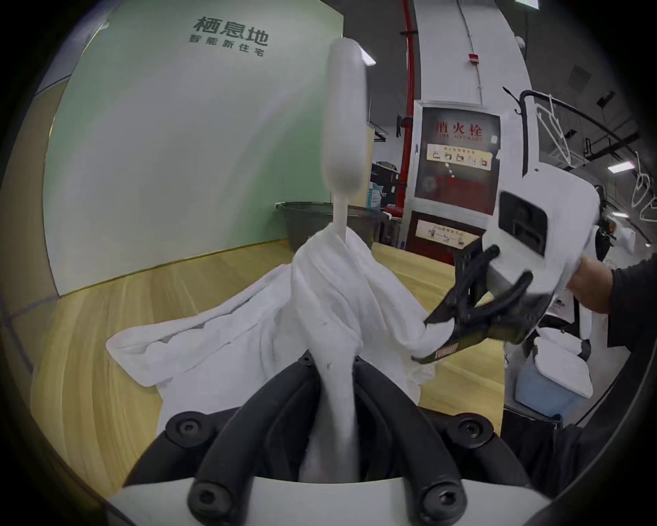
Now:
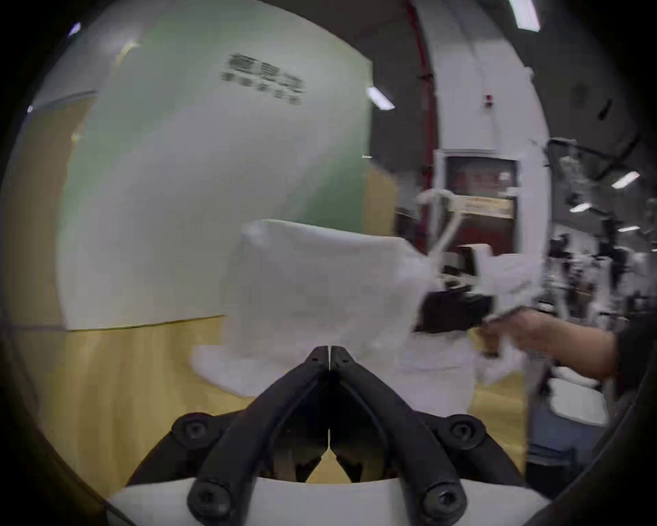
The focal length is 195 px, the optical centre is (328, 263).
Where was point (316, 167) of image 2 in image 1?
[282, 115]
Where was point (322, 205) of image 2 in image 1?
[289, 150]
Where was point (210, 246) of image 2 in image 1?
[179, 193]
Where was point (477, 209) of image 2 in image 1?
[457, 159]
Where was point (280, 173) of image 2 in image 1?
[245, 121]
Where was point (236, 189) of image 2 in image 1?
[203, 139]
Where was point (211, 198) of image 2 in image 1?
[179, 150]
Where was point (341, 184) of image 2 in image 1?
[309, 129]
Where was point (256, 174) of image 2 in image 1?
[221, 124]
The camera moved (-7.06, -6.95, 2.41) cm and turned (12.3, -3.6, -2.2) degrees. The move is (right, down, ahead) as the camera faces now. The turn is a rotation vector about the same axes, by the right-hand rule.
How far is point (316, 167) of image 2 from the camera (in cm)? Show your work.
Match in image 1: (282, 115)
Lens distortion: too large to triangulate
Estimated depth ~ 69.8 cm
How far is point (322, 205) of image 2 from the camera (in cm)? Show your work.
Match in image 1: (289, 150)
Lens distortion: too large to triangulate
Estimated depth ~ 75.0 cm
